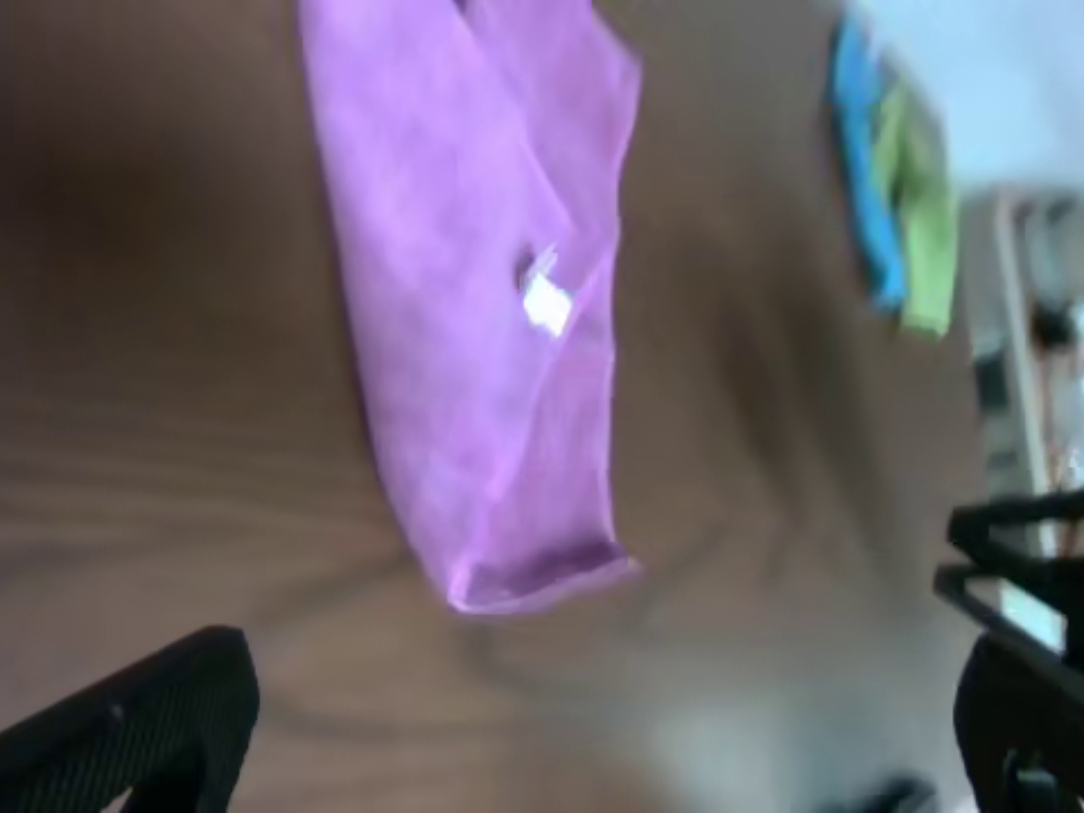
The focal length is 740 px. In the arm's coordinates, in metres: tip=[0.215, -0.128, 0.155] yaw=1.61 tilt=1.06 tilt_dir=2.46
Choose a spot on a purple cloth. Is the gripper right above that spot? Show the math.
Purple cloth: at (473, 93)
Where the gripper would land: (127, 625)
Error right in the image ≈ 0.089 m
Error up in the image ≈ 0.215 m
Image right, in the arm's axes = (cos(yaw), sin(yaw)) = (cos(1.61), sin(1.61)) = (-0.039, 0.999)
Image up, in the arm's axes = (-sin(yaw), cos(yaw)) = (-0.999, -0.039)
Move = error right × image right + error up × image up = 0.089 × (-0.039, 0.999) + 0.215 × (-0.999, -0.039) = (-0.218, 0.081) m
Goal = tip + move = (0.215, -0.128) + (-0.218, 0.081) = (-0.003, -0.047) m
Length of the move = √((-0.218)² + 0.081²) = 0.233 m
Lined up (within 0.02 m)? 0.233 ≥ 0.02, so no
